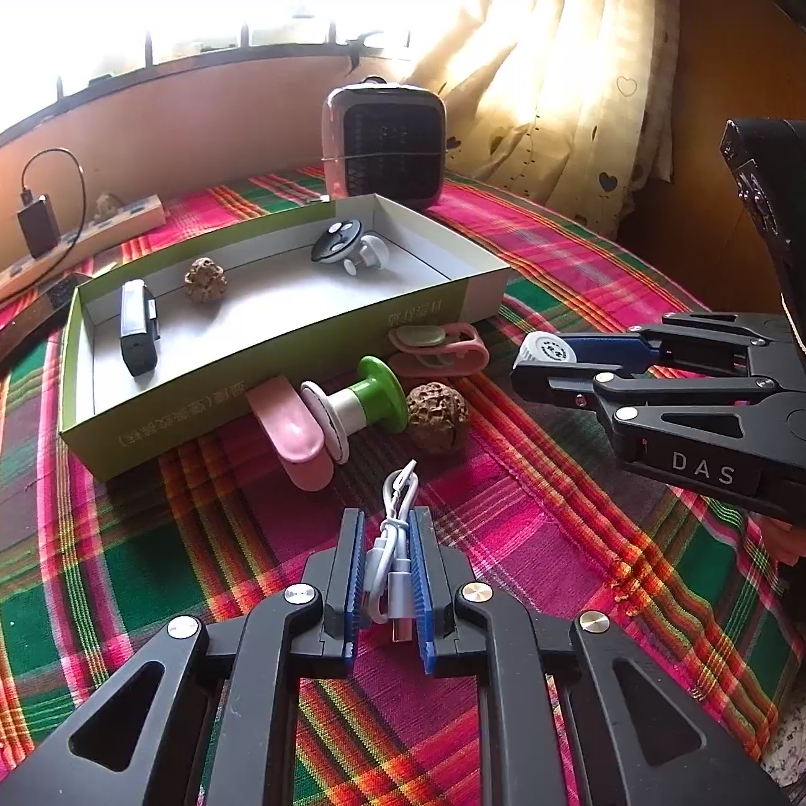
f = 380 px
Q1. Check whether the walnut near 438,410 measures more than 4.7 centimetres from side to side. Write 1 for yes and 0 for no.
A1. 0

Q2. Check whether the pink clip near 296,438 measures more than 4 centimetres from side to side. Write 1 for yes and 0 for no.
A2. 0

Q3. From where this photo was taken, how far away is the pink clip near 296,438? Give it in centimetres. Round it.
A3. 13 centimetres

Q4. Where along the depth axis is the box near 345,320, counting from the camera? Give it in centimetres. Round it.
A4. 16 centimetres

